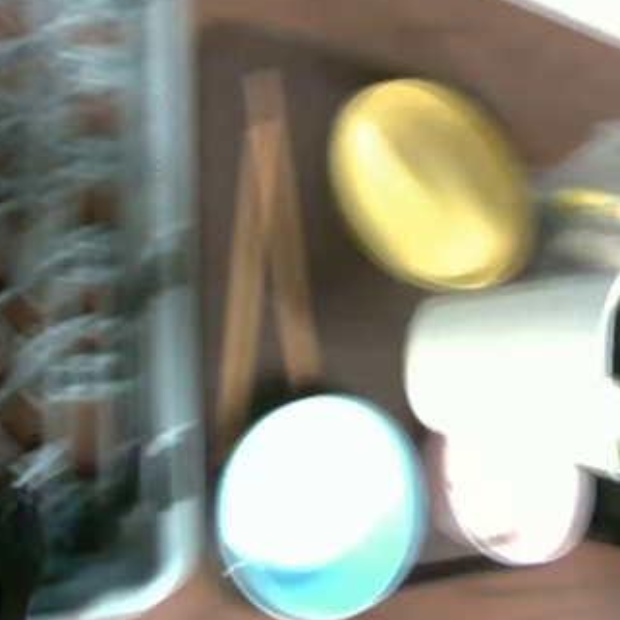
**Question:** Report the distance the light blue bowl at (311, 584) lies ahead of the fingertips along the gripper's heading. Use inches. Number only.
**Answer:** 7.3

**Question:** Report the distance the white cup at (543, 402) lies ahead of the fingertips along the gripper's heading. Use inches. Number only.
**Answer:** 6.2

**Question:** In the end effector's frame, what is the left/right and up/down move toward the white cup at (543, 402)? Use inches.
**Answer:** 3.7 to the right; 3.5 down

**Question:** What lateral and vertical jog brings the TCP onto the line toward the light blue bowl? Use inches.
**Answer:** 0.4 to the left; 9.3 down

